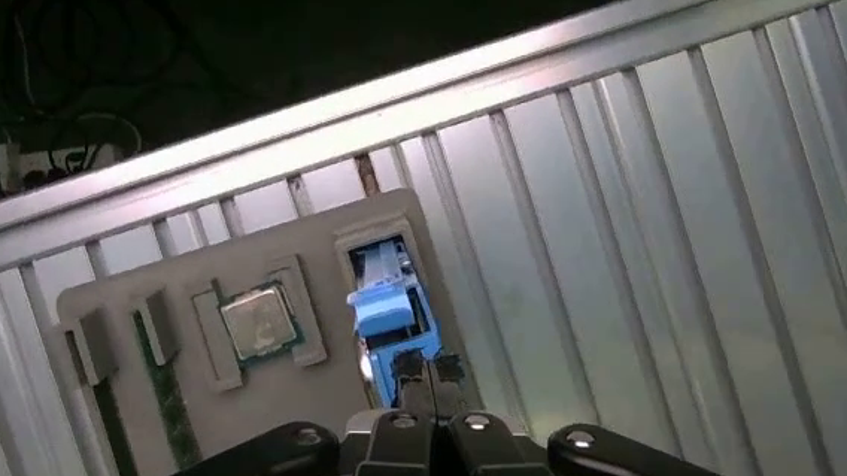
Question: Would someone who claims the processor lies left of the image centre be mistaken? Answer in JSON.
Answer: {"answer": "no"}

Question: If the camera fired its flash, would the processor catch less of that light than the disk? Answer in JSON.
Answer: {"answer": "yes"}

